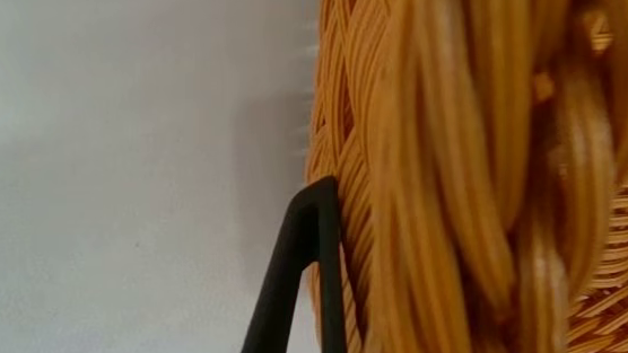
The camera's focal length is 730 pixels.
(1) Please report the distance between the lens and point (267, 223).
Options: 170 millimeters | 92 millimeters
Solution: 170 millimeters
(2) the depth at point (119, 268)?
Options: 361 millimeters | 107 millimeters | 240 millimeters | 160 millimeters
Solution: 160 millimeters
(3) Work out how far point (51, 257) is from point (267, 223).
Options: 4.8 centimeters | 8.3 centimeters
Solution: 4.8 centimeters
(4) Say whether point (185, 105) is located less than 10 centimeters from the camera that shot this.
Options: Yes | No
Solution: No
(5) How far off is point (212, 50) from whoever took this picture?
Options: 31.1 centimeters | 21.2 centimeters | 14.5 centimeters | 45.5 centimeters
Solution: 14.5 centimeters
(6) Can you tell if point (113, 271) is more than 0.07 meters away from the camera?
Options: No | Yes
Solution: Yes
